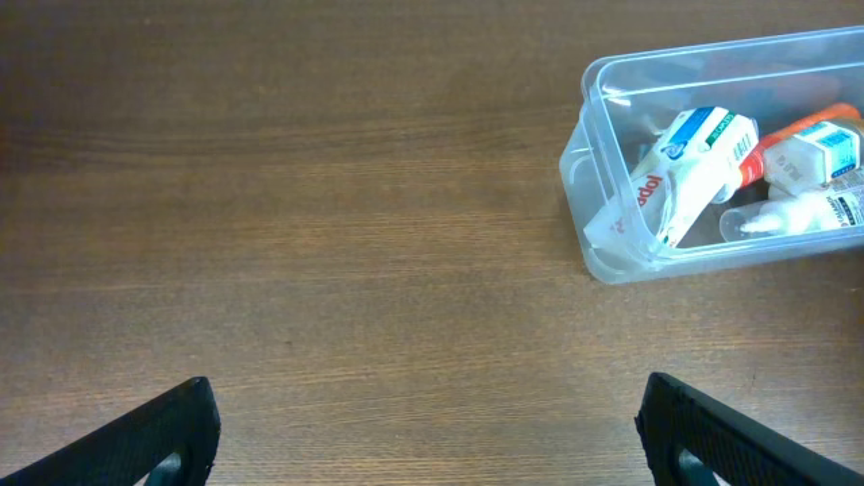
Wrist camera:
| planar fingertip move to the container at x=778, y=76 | Right: 24.3 centimeters, then up: 4.4 centimeters |
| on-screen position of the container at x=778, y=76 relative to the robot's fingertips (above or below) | Above |
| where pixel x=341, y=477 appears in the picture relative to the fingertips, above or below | Below |
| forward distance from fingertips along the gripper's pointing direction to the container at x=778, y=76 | 25.6 centimeters |
